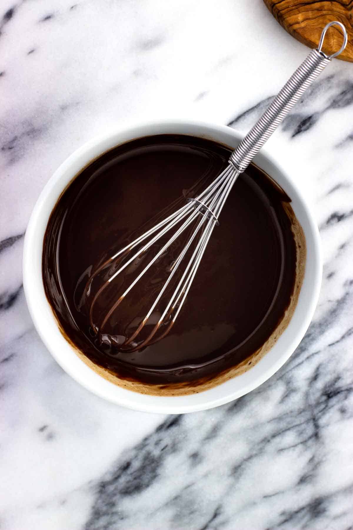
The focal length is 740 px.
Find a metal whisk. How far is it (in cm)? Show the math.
Position in the image: (198, 217)
Endpoints: (103, 334), (341, 23)
Apparent size = sqrt((341 - 103)**2 + (334 - 23)**2) = 392 px
Physical size ~ 19.8 cm
Distance = focal length * physical size / apparent size = 740 * 19.8 / 392 = 37.4 cm
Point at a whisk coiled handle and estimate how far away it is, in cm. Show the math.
Position in the image: (283, 103)
Endpoints: (234, 167), (342, 24)
Apparent size = sqrt((342 - 234)**2 + (167 - 24)**2) = 179 px
Physical size ~ 7.9 cm
Distance = focal length * physical size / apparent size = 740 * 7.9 / 179 = 32.7 cm
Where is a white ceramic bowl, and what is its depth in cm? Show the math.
Position in the image: (68, 349)
Endpoints: (27, 233), (307, 324)
Apparent size = sqrt((307 - 27)**2 + (324 - 233)**2) = 294 px
Physical size ~ 14.2 cm
Distance = focal length * physical size / apparent size = 740 * 14.2 / 294 = 35.7 cm
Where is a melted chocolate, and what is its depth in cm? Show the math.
Position in the image: (220, 278)
Endpoints: (57, 202), (284, 312)
Apparent size = sqrt((284 - 57)**2 + (312 - 202)**2) = 252 px
Physical size ~ 13.2 cm
Distance = focal length * physical size / apparent size = 740 * 13.2 / 252 = 38.8 cm
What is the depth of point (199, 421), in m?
0.406
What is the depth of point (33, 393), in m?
0.400
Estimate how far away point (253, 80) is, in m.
0.390
